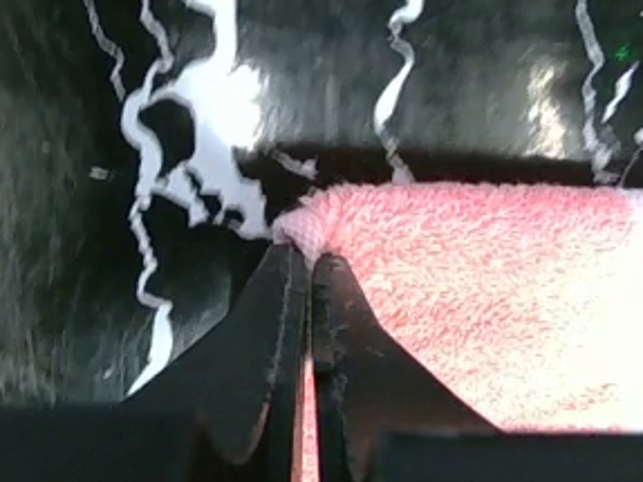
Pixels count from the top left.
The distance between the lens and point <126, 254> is 16.1 cm.
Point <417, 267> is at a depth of 16.9 cm.
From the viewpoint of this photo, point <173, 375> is 9.2 cm away.
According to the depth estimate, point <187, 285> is 16.6 cm from the camera.
